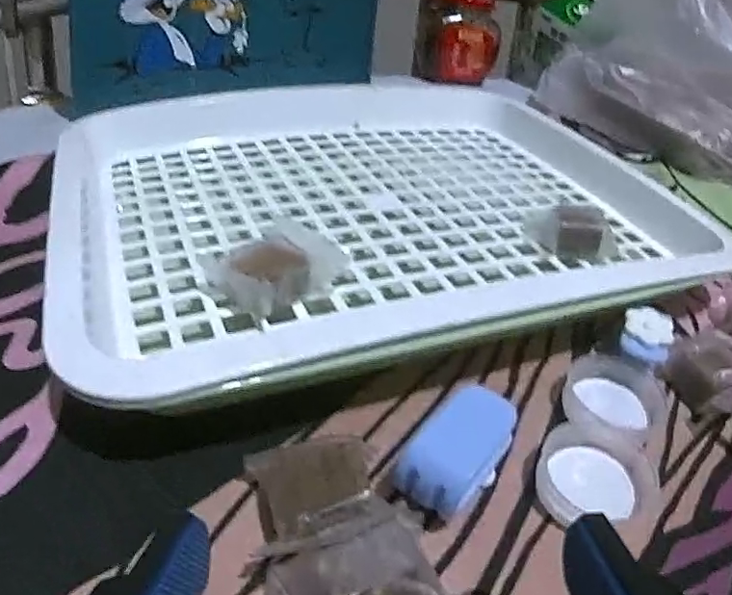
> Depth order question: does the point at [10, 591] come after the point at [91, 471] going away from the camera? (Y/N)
N
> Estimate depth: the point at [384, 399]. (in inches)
8.0 inches
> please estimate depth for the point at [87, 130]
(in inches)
12.4 inches
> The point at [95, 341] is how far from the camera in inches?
6.8 inches
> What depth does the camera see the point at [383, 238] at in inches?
10.7 inches
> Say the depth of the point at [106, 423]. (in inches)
7.1 inches
